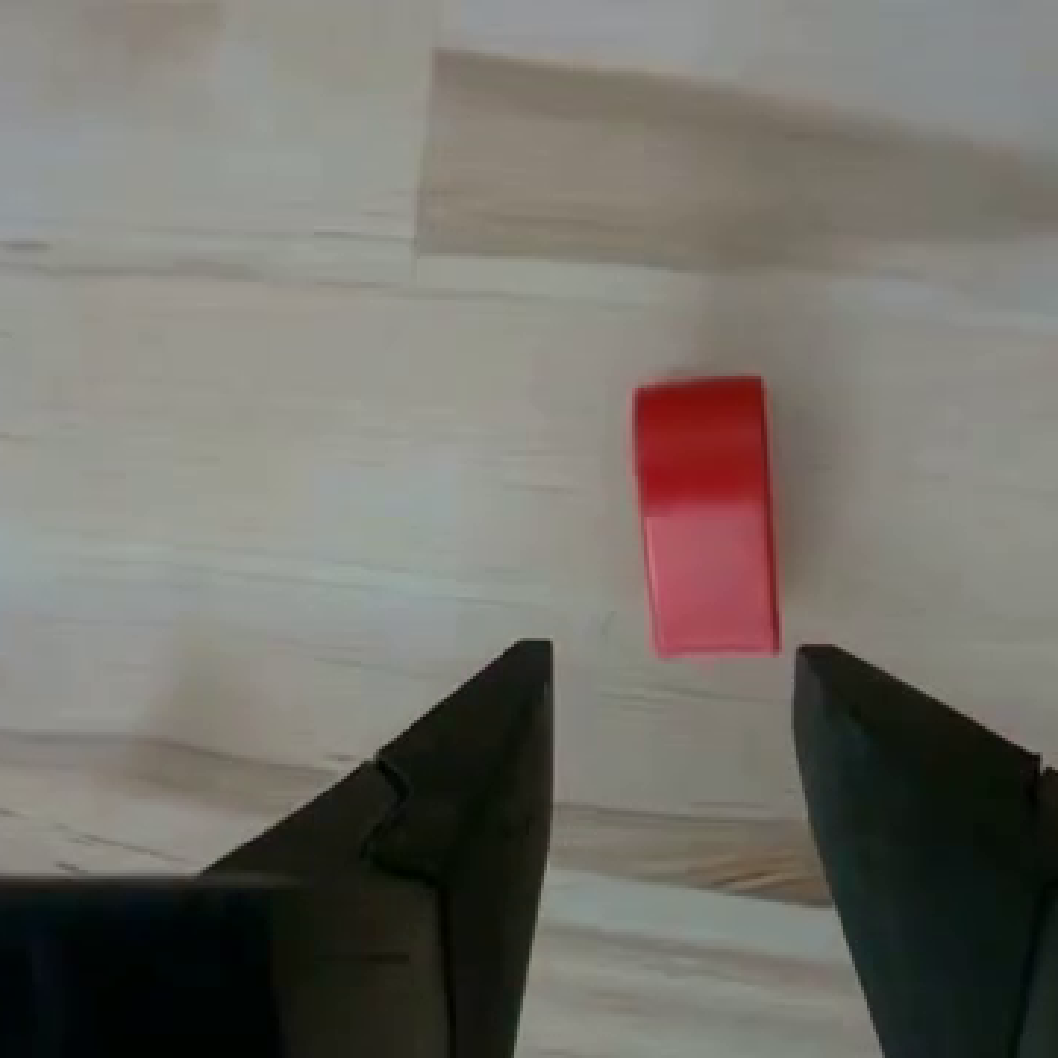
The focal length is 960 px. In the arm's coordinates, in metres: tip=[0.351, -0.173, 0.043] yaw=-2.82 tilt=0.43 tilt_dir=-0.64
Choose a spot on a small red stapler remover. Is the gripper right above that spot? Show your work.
Small red stapler remover: pixel (703, 483)
Going straight down, the gripper lands at: (734, 660)
Offset right in the picture ~ -0.001 m
Offset up in the picture ~ 0.026 m
Picture right, in the arm's axes = (cos(yaw), sin(yaw)) = (cos(-2.82), sin(-2.82)) = (-0.949, -0.316)
Picture up, in the arm's axes = (-sin(yaw), cos(yaw)) = (0.316, -0.949)
Move = offset right * picture right + offset up * picture up = -0.001 * (-0.949, -0.316) + 0.026 * (0.316, -0.949) = (0.009, -0.024) m
Goal = tip + move = (0.351, -0.173) + (0.009, -0.024) = (0.360, -0.197) m
Distance to move = sqrt(0.009**2 + (-0.024)**2) = 0.026 m
Lined up (within 0.02 m)? 0.026 >= 0.02, so no
